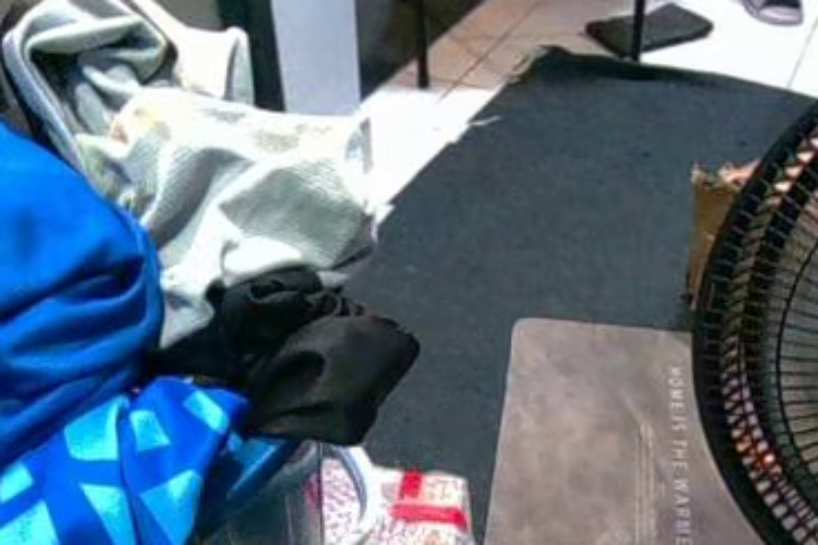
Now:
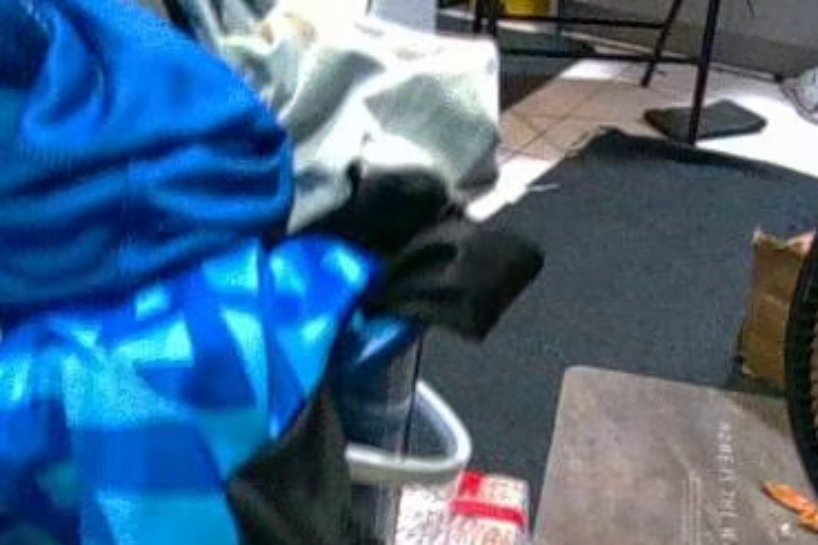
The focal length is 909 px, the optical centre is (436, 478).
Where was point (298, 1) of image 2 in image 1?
[150, 93]
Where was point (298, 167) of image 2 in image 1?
[165, 282]
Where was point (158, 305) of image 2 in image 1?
[22, 484]
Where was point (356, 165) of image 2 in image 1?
[217, 285]
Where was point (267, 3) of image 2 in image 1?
[118, 97]
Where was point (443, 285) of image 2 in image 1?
[313, 401]
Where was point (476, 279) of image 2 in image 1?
[348, 385]
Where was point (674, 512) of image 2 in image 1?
[627, 468]
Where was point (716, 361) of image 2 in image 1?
[666, 300]
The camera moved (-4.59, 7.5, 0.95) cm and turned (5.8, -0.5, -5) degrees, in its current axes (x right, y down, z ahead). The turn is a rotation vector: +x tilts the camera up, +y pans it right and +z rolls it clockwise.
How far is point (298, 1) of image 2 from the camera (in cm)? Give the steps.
In image 1: (150, 93)
Lens distortion: small
Without the rotation = (150, 93) rotated by (-5.8, 0.5, 5) degrees = (199, 176)
Disparity in y = 176 − 1 = 175 px
Pixels from centre = 176 − 478 = -302 px
Depth = (focal length × move down − pixels from centre × move ahead) ÷ disparity = (909 × 7.5 − (-302) × 0.95) ÷ 175 = (6817.5 − (-286.9)) ÷ 175 = 7104.4 ÷ 175 = 40.6 cm
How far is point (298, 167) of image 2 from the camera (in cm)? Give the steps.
In image 1: (165, 282)
Lens distortion: small
Without the rotation = (165, 282) rotated by (-5.8, 0.5, 5) degrees = (192, 355)
Disparity in y = 355 − 167 = 188 px
Pixels from centre = 355 − 478 = -123 px
Depth = (focal length × move down − pixels from centre × move ahead) ÷ disparity = (909 × 7.5 − (-123) × 0.95) ÷ 188 = (6817.5 − (-116.85)) ÷ 188 = 6934.35 ÷ 188 = 36.9 cm
